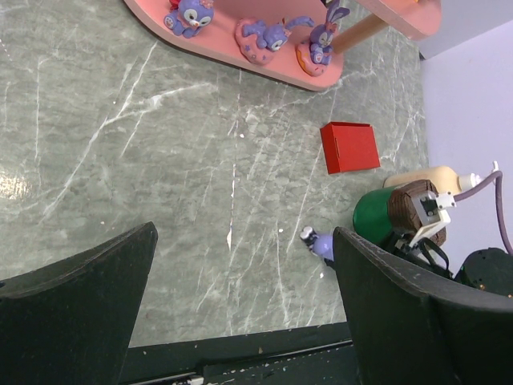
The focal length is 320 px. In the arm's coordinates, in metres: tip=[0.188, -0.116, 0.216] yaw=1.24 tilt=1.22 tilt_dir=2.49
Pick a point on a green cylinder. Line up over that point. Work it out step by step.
Green cylinder: at (371, 222)
Going straight down, the gripper lands at: (113, 247)
Error right in the picture: about 0.391 m
Error up in the picture: about 0.056 m
Picture right, in the arm's axes = (cos(yaw), sin(yaw)) = (cos(1.24), sin(1.24)) = (0.325, 0.946)
Picture up, in the arm's axes = (-sin(yaw), cos(yaw)) = (-0.946, 0.325)
Move = error right * picture right + error up * picture up = 0.391 * (0.325, 0.946) + 0.056 * (-0.946, 0.325) = (0.074, 0.388) m
Target = tip + move = (0.188, -0.116) + (0.074, 0.388) = (0.262, 0.272) m
Length of the move = sqrt(0.074^2 + 0.388^2) = 0.395 m
Lined up before the move (within 0.02 m)? 0.395 >= 0.02, so no
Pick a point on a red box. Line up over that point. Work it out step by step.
Red box: at (348, 142)
Going straight down, the gripper lands at: (113, 247)
Error right in the picture: about 0.354 m
Error up in the picture: about 0.192 m
Picture right, in the arm's axes = (cos(yaw), sin(yaw)) = (cos(1.24), sin(1.24)) = (0.325, 0.946)
Picture up, in the arm's axes = (-sin(yaw), cos(yaw)) = (-0.946, 0.325)
Move = error right * picture right + error up * picture up = 0.354 * (0.325, 0.946) + 0.192 * (-0.946, 0.325) = (-0.067, 0.397) m
Target = tip + move = (0.188, -0.116) + (-0.067, 0.397) = (0.121, 0.281) m
Length of the move = sqrt((-0.067)^2 + 0.397^2) = 0.403 m
Lined up before the move (within 0.02 m)? 0.403 >= 0.02, so no
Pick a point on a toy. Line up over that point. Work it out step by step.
Toy: at (189, 16)
Going straight down, the gripper lands at: (113, 247)
Error right in the picture: about 0.030 m
Error up in the picture: about 0.235 m
Picture right, in the arm's axes = (cos(yaw), sin(yaw)) = (cos(1.24), sin(1.24)) = (0.325, 0.946)
Picture up, in the arm's axes = (-sin(yaw), cos(yaw)) = (-0.946, 0.325)
Move = error right * picture right + error up * picture up = 0.030 * (0.325, 0.946) + 0.235 * (-0.946, 0.325) = (-0.213, 0.105) m
Target = tip + move = (0.188, -0.116) + (-0.213, 0.105) = (-0.025, -0.011) m
Length of the move = sqrt((-0.213)^2 + 0.105^2) = 0.237 m
Lined up before the move (within 0.02 m)? 0.237 >= 0.02, so no
